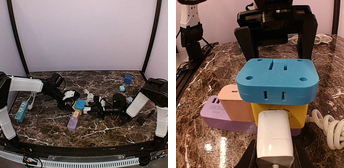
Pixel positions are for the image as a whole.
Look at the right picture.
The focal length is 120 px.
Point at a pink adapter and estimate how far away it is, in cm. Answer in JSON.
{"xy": [234, 103], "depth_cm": 13.0}
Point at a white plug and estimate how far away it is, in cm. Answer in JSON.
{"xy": [274, 134], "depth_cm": 8.0}
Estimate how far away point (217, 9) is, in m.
0.49
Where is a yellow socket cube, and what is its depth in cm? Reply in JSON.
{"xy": [297, 113], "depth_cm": 11.2}
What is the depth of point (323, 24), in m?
0.64
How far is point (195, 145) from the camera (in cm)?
14.5
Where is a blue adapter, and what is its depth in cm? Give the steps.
Pixel: (278, 80)
Edge pixels: (236, 81), (318, 82)
Size in pixels = sqrt((318 - 236)**2 + (82 - 81)**2) = 82 px
True size ~ 5.9 cm
Distance = focal length * true size / size in pixels = 120 * 5.9 / 82 = 8.6 cm
